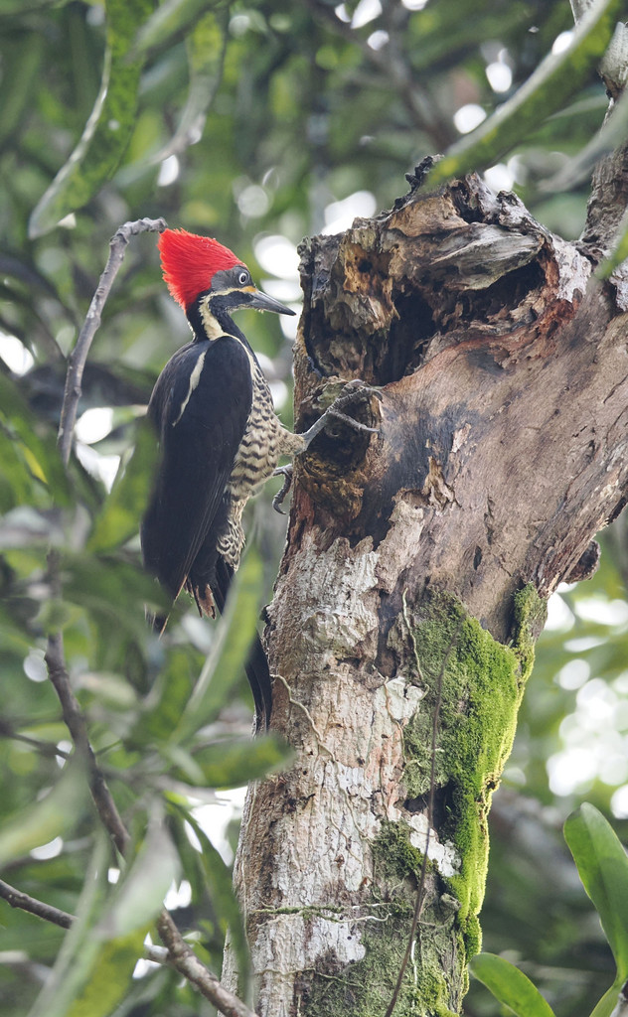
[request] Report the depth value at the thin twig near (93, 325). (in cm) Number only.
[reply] 100
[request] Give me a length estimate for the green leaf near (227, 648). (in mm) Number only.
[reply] 117
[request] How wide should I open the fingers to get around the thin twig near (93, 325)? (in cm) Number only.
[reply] 1
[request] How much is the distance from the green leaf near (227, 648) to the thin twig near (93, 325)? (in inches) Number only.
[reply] 11
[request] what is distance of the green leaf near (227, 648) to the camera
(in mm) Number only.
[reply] 850
